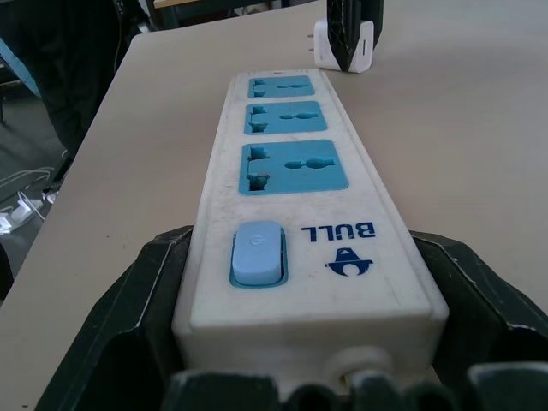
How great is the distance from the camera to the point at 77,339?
0.187 ft

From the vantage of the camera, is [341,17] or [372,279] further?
[341,17]

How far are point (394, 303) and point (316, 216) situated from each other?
0.03 metres

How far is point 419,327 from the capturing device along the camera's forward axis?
0.06 metres

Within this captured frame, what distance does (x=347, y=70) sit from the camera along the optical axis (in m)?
0.27

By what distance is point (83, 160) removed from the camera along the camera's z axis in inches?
8.82

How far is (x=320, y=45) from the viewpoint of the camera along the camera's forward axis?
0.27 metres

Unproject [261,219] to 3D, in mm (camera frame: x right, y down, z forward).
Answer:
(-2, 4, 85)

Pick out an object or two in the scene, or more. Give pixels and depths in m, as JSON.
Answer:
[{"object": "small bull-head logo", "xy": [349, 247], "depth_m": 0.075}]

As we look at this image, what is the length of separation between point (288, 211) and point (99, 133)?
21.9cm

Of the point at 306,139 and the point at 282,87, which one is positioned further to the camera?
the point at 282,87

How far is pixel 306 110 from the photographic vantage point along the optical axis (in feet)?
0.47

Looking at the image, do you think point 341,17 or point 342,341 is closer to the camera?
point 342,341

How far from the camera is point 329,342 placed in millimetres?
64

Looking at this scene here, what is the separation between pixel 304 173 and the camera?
0.10 metres

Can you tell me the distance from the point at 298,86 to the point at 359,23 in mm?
108

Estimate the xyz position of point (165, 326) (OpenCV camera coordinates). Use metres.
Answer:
(-0.019, 0.023, 0.063)
